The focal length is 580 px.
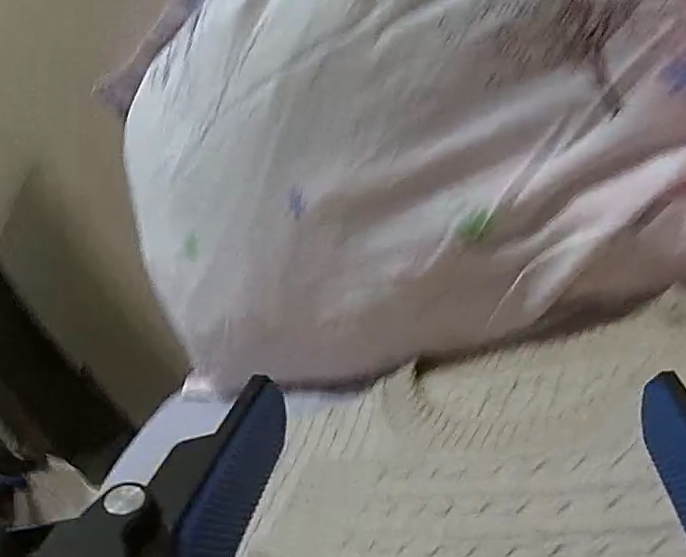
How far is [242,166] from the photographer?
378mm

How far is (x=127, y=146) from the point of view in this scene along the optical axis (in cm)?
54.7

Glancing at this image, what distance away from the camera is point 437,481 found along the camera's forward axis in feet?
0.906

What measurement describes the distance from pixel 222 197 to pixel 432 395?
19.8 cm

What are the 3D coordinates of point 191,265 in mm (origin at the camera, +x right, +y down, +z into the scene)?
(-124, -9, 459)

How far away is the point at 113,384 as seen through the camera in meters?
1.182

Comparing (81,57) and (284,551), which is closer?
(284,551)

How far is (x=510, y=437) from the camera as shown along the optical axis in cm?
26.7

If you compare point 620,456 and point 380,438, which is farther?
point 380,438

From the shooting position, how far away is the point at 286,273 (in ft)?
1.256

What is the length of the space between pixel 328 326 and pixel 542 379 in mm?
151

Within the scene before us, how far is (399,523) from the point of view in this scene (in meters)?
0.267

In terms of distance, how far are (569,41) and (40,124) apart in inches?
32.82

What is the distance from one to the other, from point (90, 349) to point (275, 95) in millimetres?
984

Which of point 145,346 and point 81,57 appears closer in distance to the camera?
point 81,57

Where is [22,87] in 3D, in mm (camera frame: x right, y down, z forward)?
(-533, -290, 792)

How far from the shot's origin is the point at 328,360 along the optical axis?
1.322 ft

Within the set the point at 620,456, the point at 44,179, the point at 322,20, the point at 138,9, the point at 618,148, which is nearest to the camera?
the point at 620,456

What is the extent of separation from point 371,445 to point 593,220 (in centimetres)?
18.4

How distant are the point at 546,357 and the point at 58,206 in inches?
34.59

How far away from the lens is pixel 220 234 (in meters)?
0.415

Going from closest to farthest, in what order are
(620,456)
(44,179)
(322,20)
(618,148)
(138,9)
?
(620,456) → (618,148) → (322,20) → (138,9) → (44,179)

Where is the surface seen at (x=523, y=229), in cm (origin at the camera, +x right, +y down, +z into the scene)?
(9.3, -2.5, 28.9)
